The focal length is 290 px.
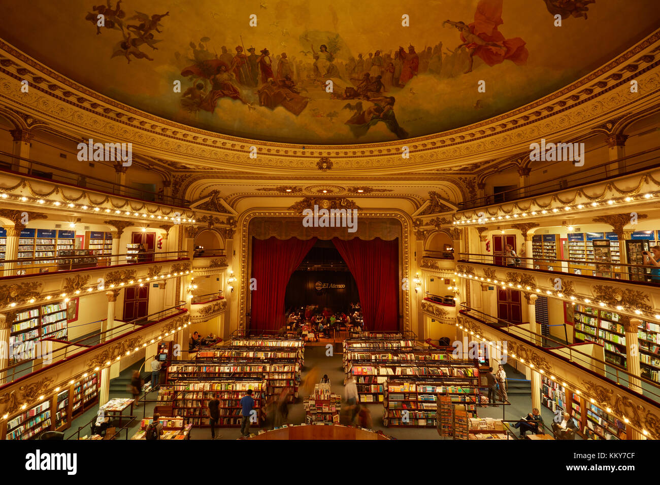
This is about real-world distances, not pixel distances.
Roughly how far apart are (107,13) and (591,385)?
15.0m

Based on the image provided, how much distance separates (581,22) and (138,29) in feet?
38.3

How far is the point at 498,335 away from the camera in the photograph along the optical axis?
9.67 meters

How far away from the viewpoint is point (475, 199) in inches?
452

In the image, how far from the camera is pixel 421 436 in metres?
8.20

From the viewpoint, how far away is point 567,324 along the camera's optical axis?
37.6 ft

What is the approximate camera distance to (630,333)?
650 centimetres

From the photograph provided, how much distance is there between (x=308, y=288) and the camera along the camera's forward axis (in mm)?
19562

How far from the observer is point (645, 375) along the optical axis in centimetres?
790

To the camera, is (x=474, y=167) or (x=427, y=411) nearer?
(x=427, y=411)

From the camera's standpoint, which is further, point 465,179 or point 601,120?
point 465,179

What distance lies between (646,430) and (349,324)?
13235 mm

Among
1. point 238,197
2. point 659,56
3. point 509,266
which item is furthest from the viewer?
point 238,197

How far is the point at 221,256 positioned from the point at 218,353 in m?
5.07

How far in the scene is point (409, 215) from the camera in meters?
16.0

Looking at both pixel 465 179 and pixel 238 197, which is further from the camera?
pixel 238 197

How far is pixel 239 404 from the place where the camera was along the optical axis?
28.5 feet

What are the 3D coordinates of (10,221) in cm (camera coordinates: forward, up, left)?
(700, 50, 763)

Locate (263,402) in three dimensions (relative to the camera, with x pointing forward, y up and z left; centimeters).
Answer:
(881, -481, 199)

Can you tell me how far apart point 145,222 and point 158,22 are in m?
6.47

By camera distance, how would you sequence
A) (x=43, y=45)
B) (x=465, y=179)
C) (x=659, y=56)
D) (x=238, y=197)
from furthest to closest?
(x=238, y=197), (x=465, y=179), (x=43, y=45), (x=659, y=56)

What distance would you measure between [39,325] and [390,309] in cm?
1458

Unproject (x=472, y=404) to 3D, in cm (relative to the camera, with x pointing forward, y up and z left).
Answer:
(859, -475, -419)
